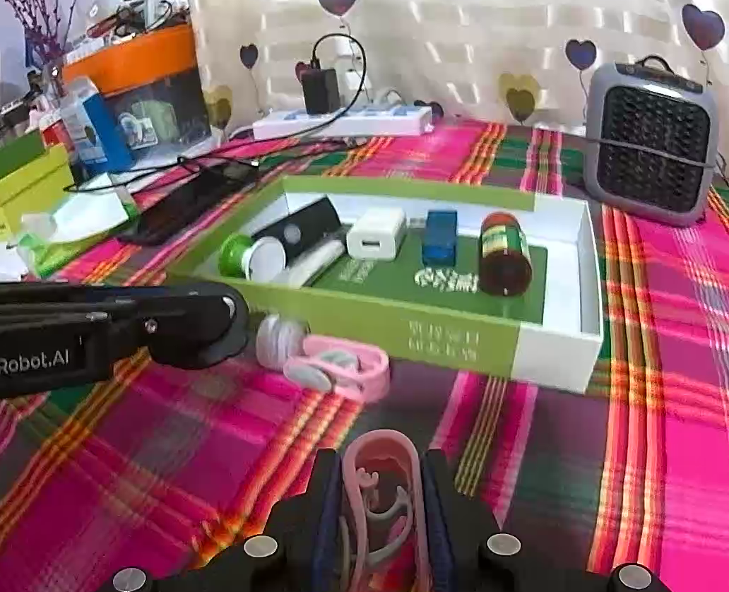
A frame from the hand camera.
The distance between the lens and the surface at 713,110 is 23.8 cm.
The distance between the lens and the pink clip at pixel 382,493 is 11.6 cm.
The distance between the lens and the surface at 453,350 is 19.7 cm.
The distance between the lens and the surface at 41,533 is 14.3 cm.
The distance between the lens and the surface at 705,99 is 23.7 cm.
